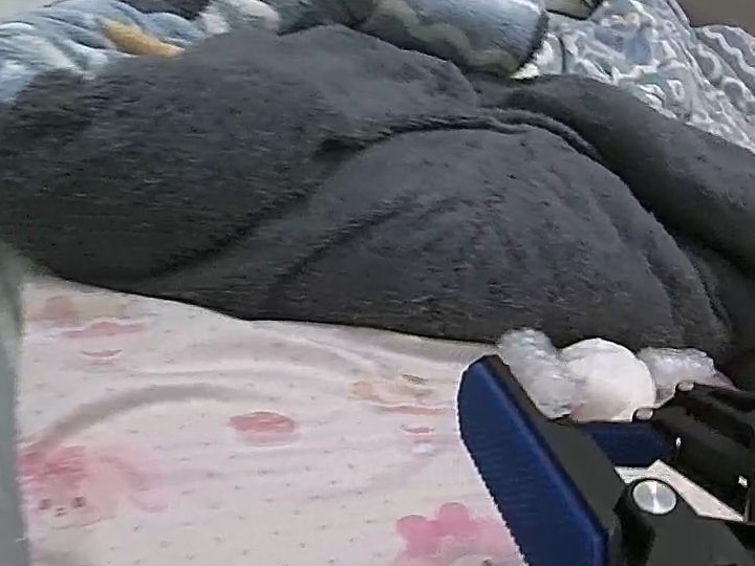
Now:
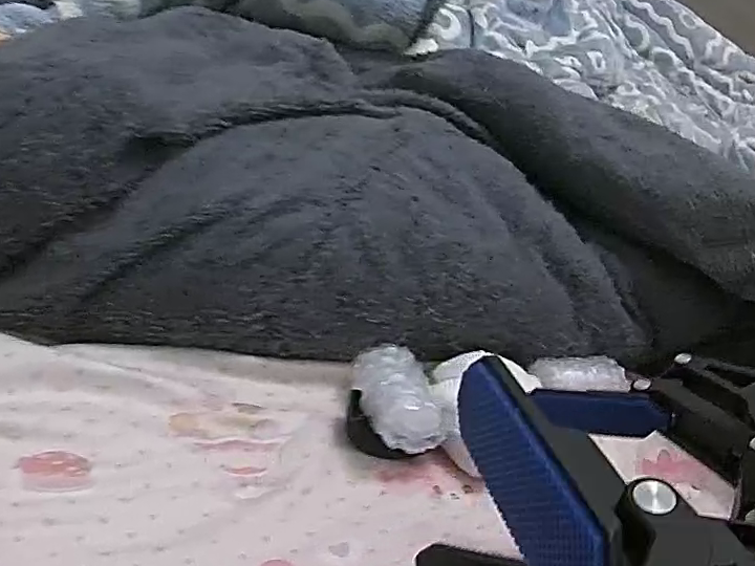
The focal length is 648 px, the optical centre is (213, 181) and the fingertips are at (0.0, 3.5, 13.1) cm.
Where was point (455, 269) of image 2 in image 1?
[580, 265]
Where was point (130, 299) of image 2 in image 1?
[320, 280]
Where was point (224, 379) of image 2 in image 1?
[391, 355]
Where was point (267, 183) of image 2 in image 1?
[429, 185]
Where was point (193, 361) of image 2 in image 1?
[366, 338]
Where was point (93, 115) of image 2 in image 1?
[296, 117]
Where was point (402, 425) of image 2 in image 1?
[546, 393]
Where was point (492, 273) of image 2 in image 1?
[609, 270]
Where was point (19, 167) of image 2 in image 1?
[236, 158]
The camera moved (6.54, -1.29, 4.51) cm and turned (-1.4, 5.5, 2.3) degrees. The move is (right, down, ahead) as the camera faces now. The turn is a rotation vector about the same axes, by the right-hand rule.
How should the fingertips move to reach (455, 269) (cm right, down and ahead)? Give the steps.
In image 1: (580, 265)
Lens distortion: too large to triangulate
Depth by eye ~ 33.4 cm
Right of the camera ~ 13.2 cm
Down from the camera ~ 4.8 cm
Offset = (right, down, depth) - fingertips = (13.2, 4.8, 33.4) - (0.0, 3.5, 13.1) = (13.2, 1.3, 20.3) cm
Between the fingers? no
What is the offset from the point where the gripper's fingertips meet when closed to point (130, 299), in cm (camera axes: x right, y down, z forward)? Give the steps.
In image 1: (320, 280)
Lens distortion: small
Corrected for the turn = (320, 280) rotated by (1.4, -5.5, -2.3) degrees = (260, 260)
Shift in x = 260 - 130 = 130 px
Pixels from centre = 260 - 213 = 47 px
Depth = (focal length * move right - pixels from centre * move ahead) / shift = (648 * 6.54 - 47 * 4.51) / 130 = (4237.92 - 211.97) / 130 = 4025.95 / 130 = 31.0 cm
Right of the camera = (x - centre x) * depth / focal length = (130 - 213) * 31.0 / 648 = -4.0 cm
Down from the camera = (y - centre y) * depth / focal length = (299 - 181) * 31.0 / 648 = 5.6 cm
Offset = (right, down, depth) - fingertips = (-4.0, 5.6, 31.0) - (0.0, 3.5, 13.1) = (-4.0, 2.1, 17.9) cm
Between the fingers? no
